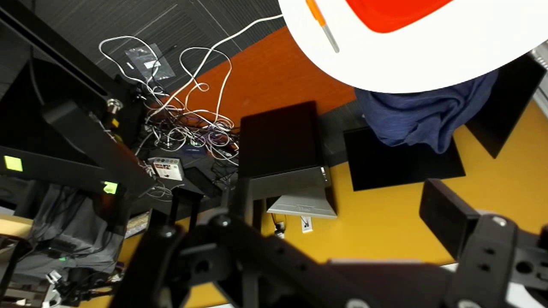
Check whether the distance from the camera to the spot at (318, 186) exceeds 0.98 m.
Yep

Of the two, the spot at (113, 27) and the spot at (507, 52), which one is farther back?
spot at (113, 27)

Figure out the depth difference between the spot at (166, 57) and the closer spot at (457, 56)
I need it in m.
0.85

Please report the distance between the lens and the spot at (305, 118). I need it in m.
1.73

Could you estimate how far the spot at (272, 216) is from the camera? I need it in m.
2.19

